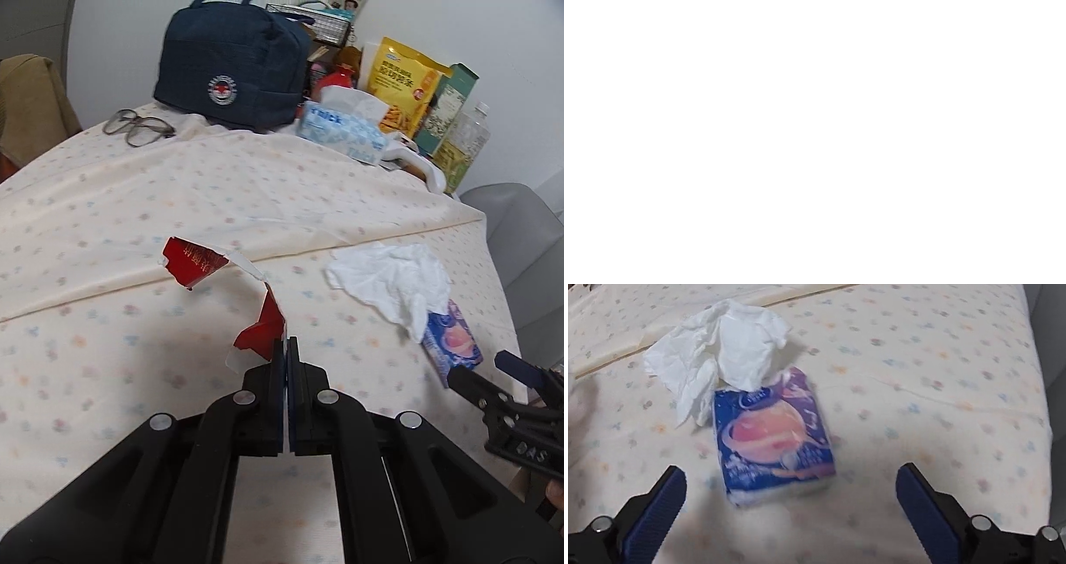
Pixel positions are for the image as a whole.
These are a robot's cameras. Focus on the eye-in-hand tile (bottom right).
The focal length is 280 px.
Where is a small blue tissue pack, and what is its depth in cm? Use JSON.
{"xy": [772, 440], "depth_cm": 13.1}
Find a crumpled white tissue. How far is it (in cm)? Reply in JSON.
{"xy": [726, 345], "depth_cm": 16.0}
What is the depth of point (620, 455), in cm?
15.9
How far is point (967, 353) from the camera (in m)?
0.183
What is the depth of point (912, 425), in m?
0.153
